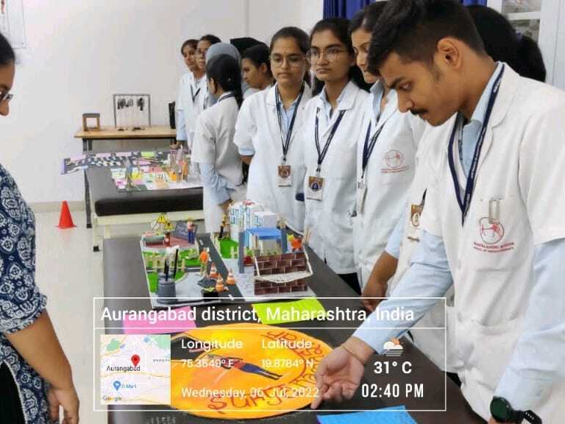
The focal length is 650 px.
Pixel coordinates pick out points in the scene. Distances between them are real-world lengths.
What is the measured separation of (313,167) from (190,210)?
122 cm

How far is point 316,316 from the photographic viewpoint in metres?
1.60

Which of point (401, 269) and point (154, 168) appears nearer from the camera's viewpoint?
point (401, 269)

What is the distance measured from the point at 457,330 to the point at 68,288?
318 centimetres

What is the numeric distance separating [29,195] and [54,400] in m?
5.10

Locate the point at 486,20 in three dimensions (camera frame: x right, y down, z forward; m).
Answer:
(0.45, -0.42, 1.46)

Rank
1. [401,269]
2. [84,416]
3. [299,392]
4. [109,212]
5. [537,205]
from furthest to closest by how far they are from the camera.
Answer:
1. [109,212]
2. [84,416]
3. [401,269]
4. [299,392]
5. [537,205]

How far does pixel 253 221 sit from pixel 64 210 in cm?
392

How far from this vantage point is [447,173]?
1253mm

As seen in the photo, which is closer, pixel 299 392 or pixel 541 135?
pixel 541 135

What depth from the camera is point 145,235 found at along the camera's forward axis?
211cm

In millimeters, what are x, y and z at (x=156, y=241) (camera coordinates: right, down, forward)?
(-401, 92, 2065)

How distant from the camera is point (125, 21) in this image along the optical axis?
596 centimetres

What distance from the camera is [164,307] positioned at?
1660mm

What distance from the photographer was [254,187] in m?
2.78

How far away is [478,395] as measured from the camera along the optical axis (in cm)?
119

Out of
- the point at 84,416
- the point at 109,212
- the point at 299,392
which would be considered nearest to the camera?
the point at 299,392

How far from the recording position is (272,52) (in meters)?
2.68

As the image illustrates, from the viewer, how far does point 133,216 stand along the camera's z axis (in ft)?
10.8

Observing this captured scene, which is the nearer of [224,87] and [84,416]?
[84,416]

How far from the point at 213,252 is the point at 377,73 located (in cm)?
104

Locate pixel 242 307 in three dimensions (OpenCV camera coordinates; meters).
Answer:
(-0.10, 0.25, 1.68)

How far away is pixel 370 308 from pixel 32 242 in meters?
0.87
